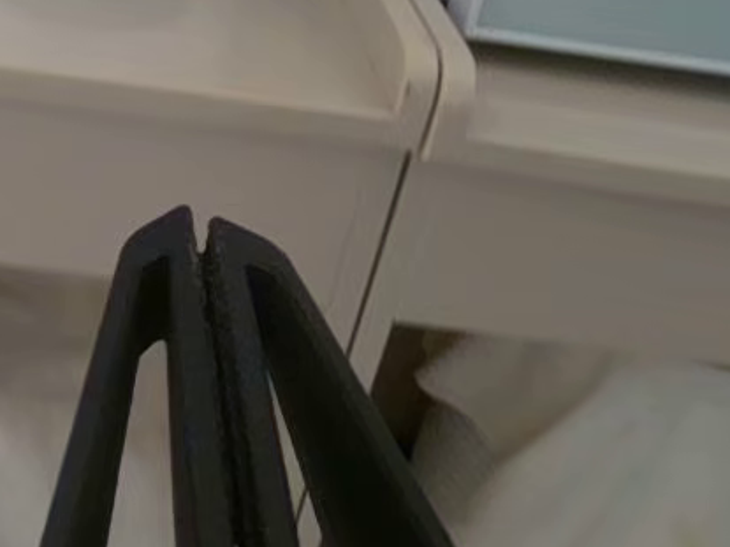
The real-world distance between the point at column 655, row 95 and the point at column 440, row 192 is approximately 13.9 centimeters.
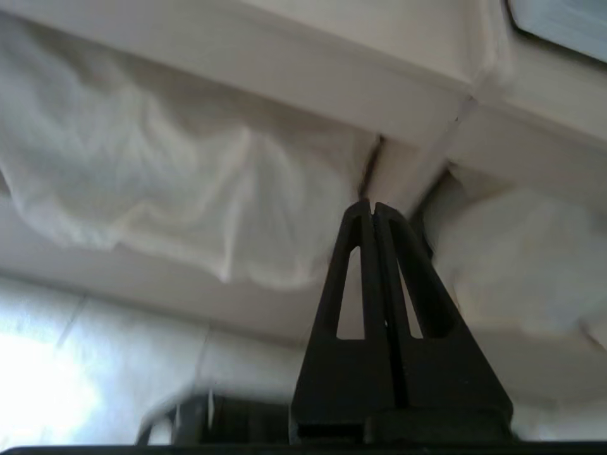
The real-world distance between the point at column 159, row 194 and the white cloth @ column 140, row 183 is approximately 4.0 centimeters.
